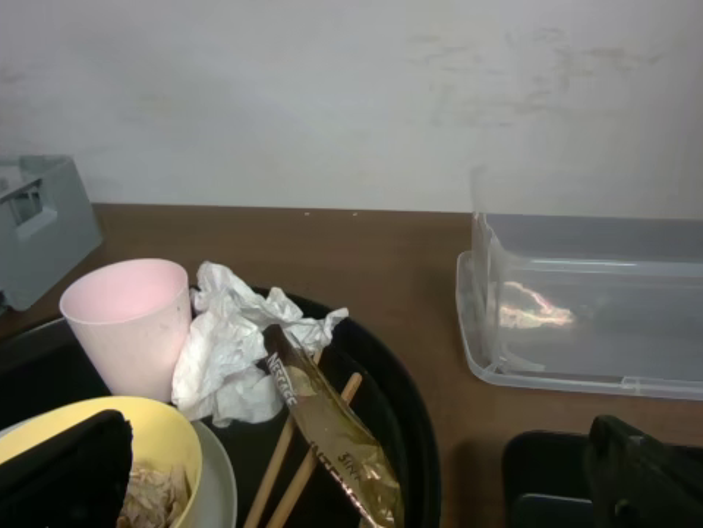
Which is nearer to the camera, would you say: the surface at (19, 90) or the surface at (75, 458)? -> surface at (75, 458)
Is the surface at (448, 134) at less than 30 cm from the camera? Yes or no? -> no
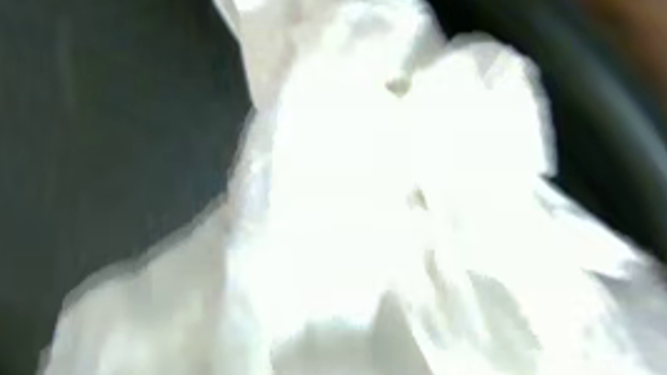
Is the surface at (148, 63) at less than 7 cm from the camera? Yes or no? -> no
